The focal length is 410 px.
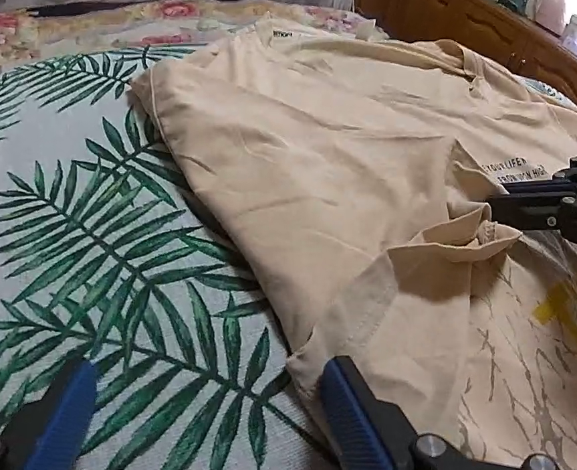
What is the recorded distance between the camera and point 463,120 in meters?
0.273

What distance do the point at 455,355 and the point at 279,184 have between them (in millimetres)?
96

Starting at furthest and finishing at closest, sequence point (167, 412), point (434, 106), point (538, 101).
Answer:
1. point (538, 101)
2. point (434, 106)
3. point (167, 412)

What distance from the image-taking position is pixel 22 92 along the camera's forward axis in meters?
0.209

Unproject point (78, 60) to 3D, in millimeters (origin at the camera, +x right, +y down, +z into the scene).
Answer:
(-140, -125, 241)

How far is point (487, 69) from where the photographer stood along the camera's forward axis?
35.7 cm

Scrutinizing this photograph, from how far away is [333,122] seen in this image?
0.224 metres

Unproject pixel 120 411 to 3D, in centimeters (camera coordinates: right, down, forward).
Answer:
(-4.8, 5.2, 10.6)

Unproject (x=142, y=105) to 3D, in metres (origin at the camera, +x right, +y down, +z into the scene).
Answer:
(-0.080, -0.075, 0.215)

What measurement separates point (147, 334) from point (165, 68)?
14.7 cm

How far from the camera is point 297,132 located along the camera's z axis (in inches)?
8.01

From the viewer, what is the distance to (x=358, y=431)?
86 millimetres

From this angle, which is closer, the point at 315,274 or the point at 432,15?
the point at 315,274

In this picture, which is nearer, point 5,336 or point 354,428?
point 354,428

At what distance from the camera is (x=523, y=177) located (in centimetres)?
24.5

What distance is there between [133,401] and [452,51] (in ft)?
1.345

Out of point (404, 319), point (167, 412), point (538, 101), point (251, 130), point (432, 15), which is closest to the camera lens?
point (167, 412)

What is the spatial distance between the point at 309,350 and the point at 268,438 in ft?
0.097

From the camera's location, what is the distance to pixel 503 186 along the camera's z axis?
0.195 metres

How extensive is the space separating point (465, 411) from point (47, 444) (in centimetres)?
12.4

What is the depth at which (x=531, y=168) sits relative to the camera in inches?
9.92

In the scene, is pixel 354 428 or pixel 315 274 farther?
pixel 315 274

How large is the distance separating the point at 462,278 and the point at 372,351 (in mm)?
57
